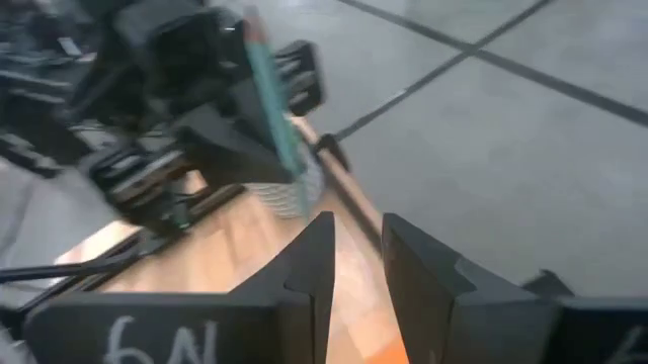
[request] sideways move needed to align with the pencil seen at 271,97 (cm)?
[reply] 3.4 centimetres to the left
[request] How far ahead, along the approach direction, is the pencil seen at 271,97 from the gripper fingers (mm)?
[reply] 59 millimetres
